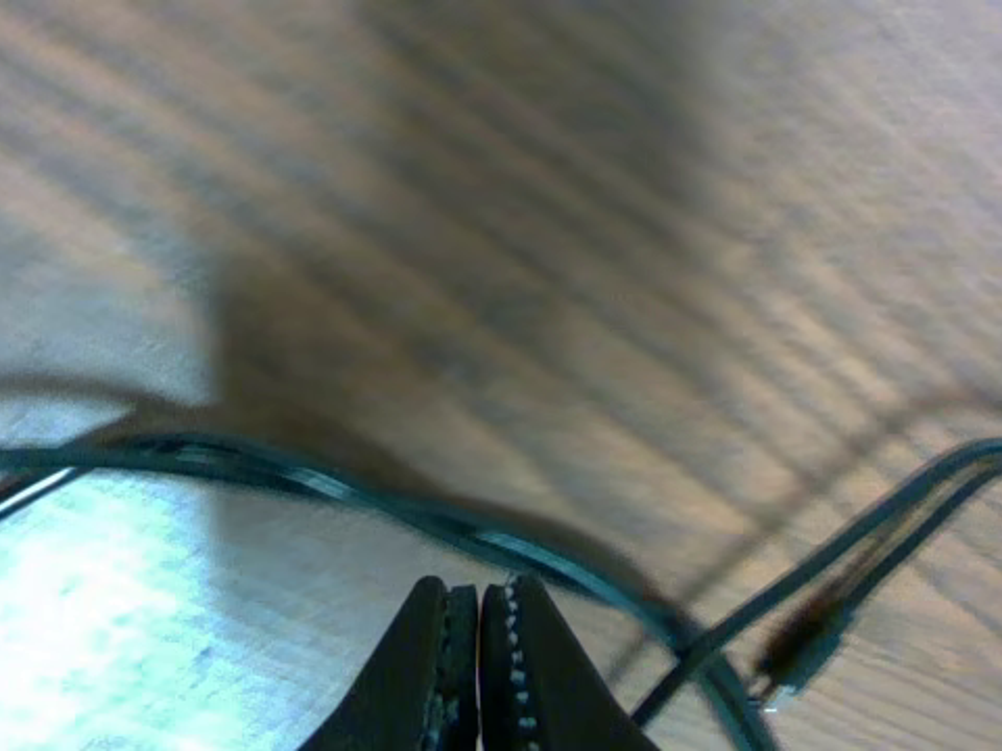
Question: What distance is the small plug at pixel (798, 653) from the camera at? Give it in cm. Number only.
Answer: 16.8

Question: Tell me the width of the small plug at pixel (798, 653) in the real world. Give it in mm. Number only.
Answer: 14

